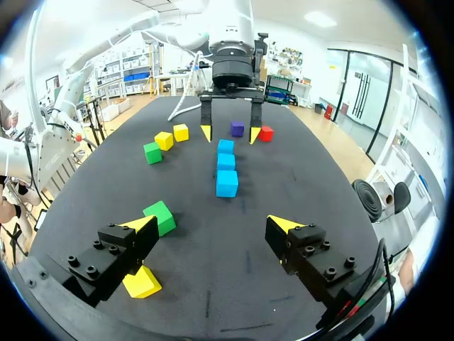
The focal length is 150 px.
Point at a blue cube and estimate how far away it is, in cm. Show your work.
Location: (228, 177)
Edges: (227, 170), (227, 197)
Size in pixels = 197 - 170 = 27 px
Real size ≈ 4.1 cm
Depth = focal length × real size / size in pixels = 150 × 4.1 / 27 = 22.8 cm
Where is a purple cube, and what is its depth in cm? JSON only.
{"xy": [237, 126], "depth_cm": 37.0}
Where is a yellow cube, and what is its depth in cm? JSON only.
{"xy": [164, 138], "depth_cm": 30.3}
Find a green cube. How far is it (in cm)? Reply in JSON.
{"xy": [166, 223], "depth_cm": 16.4}
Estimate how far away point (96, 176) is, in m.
0.238
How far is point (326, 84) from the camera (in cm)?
344.9
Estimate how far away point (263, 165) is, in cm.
30.1
